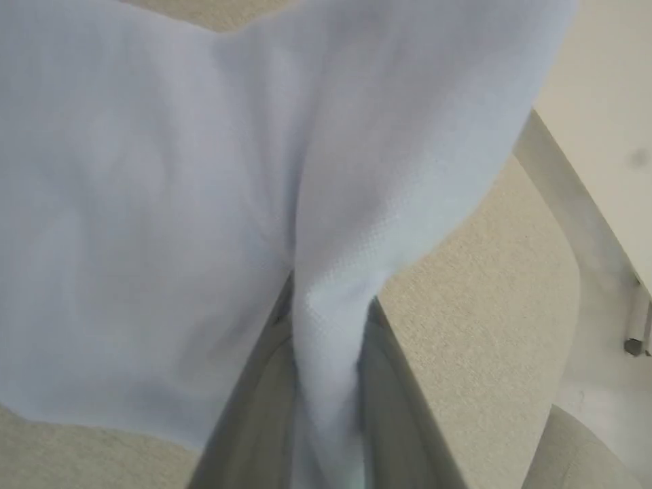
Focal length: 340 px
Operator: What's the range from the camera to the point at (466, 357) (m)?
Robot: It's 0.272 metres away.
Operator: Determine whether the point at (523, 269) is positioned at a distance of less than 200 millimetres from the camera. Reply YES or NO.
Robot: NO.
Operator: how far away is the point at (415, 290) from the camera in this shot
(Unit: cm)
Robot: 24.9 centimetres or so.
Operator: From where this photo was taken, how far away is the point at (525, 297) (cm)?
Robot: 33.0 centimetres or so.
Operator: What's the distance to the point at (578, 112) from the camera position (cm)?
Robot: Its depth is about 83.1 centimetres.
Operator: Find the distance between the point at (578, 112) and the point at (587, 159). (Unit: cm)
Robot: approx 14.8 centimetres
